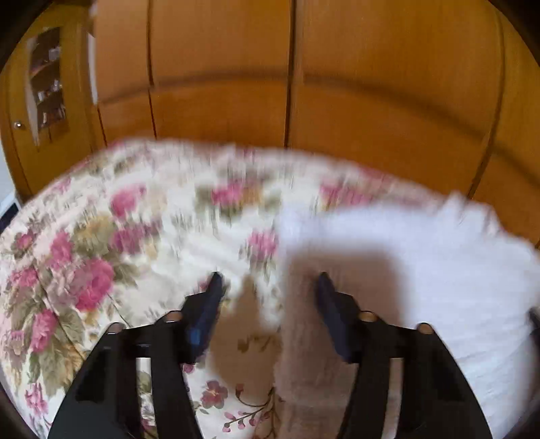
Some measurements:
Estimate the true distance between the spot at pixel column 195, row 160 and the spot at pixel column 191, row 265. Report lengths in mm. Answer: 207
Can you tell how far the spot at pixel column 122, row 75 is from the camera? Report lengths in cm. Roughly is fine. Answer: 39
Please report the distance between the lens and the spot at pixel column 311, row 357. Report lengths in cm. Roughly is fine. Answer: 11
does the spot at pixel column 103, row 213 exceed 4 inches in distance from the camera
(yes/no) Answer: yes
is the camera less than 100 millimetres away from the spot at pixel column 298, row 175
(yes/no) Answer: no
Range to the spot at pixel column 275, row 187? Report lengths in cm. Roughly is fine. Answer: 25
